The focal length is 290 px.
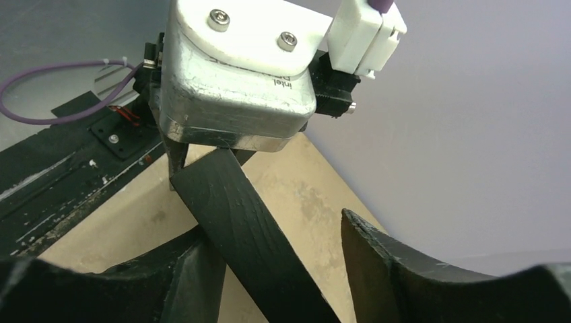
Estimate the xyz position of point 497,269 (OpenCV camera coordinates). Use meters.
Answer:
(0.512, 0.257, 0.715)

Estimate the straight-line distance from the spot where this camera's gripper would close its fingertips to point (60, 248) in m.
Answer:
0.383

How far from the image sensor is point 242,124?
0.282 ft

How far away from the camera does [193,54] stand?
74 mm

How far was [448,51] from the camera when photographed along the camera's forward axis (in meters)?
0.513

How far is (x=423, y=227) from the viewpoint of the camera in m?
0.793

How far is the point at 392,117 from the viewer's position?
25.10 inches

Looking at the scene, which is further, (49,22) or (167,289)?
(49,22)

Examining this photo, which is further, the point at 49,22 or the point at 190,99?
the point at 49,22

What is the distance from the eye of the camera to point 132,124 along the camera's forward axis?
48.1cm

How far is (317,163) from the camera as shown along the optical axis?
754 mm

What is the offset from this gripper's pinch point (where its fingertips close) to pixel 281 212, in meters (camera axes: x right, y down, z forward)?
(-0.019, 0.075, 0.477)

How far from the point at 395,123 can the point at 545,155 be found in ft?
0.918

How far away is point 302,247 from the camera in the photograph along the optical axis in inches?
24.83

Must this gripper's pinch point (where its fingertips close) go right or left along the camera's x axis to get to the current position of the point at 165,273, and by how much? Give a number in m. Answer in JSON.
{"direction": "left", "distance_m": 0.028}

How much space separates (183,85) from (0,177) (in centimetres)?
44.6

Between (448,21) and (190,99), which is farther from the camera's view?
(448,21)

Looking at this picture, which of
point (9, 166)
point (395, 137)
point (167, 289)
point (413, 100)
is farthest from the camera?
point (395, 137)

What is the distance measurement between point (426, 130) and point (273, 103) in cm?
62.0

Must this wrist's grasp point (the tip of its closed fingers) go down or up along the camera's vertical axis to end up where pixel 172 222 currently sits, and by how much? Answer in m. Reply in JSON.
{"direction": "down", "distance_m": 0.066}

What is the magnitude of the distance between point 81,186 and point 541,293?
1.647 ft

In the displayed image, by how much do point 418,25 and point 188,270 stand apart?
0.567 metres

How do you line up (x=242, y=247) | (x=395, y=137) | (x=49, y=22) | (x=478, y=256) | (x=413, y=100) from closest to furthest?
(x=242, y=247)
(x=49, y=22)
(x=413, y=100)
(x=395, y=137)
(x=478, y=256)

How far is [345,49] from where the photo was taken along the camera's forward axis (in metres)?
0.085

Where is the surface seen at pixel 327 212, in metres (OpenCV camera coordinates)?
(0.089, 0.114, 0.716)

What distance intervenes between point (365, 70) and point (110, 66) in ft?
1.764

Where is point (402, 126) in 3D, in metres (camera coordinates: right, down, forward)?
(0.246, -0.087, 0.640)
